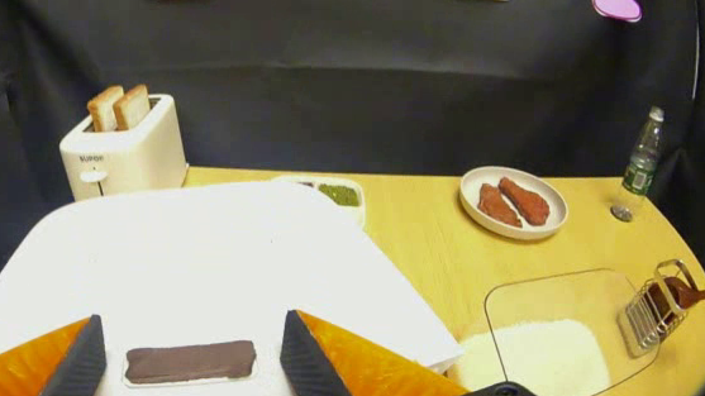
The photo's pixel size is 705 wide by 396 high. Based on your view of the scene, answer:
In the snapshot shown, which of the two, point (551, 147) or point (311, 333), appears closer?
point (311, 333)

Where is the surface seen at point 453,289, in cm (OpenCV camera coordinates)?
(12.8, 12.2, 46.9)

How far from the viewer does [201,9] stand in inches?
22.57

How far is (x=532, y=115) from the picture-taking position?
0.778 meters

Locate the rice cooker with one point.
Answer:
[199,266]

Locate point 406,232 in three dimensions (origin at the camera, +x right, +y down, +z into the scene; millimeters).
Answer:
(79, 54, 569)

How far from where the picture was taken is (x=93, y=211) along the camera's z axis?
27.4 cm

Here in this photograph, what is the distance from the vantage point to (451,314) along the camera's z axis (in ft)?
1.414

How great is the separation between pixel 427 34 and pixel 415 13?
48 mm

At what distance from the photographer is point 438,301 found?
1.475 feet

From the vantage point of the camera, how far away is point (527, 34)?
2.239ft

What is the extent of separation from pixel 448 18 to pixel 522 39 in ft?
0.538

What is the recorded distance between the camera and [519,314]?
422 mm

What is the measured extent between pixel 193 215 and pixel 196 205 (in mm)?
10

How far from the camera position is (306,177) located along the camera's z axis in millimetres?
684

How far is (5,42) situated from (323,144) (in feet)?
2.182

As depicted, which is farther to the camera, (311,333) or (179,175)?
(179,175)

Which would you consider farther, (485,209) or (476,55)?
(476,55)
